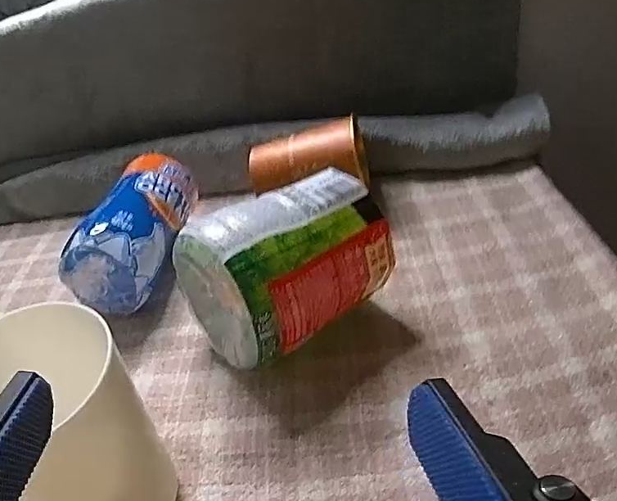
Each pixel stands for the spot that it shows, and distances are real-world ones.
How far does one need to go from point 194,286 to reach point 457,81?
32.3 centimetres

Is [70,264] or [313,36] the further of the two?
[313,36]

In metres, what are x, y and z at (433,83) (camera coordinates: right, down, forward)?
(0.120, -0.153, 0.444)

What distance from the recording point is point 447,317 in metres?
0.291

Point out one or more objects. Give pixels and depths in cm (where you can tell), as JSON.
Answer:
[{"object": "blue bottle", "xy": [134, 239], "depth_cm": 30.6}, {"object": "pink-and-beige plaid blanket", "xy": [509, 318], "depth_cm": 28.1}, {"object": "clear-wrapped roll", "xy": [285, 281]}, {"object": "cream paper cup", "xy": [68, 425], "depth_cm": 14.0}]

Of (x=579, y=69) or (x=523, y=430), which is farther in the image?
(x=579, y=69)

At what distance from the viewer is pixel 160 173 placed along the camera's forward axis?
14.48 inches

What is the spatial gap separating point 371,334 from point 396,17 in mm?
282

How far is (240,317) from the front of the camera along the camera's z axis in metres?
0.232

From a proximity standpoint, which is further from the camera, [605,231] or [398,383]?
[605,231]

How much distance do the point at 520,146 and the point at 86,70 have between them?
39.9 centimetres

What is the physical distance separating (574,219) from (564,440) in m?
0.192

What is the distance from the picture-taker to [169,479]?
198mm

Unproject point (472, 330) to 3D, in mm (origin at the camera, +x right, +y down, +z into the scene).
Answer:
(95, 45, 277)

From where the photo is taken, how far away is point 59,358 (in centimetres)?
19.0

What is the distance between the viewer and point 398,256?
1.132 feet

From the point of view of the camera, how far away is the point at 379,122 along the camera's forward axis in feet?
1.397

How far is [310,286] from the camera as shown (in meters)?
0.243
